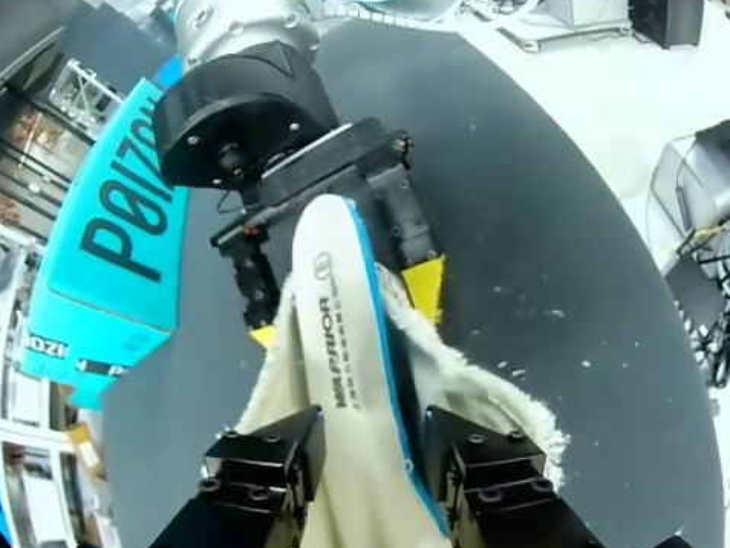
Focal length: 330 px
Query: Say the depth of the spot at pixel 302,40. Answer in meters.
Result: Approx. 0.164 m
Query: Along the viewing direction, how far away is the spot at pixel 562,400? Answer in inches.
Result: Approx. 5.1 in
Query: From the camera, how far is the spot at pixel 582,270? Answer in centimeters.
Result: Approx. 14.9 cm
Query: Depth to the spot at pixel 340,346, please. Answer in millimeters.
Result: Approx. 127 mm
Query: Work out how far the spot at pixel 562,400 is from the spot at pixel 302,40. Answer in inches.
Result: Approx. 10.0 in
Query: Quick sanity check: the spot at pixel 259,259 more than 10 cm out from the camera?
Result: Yep
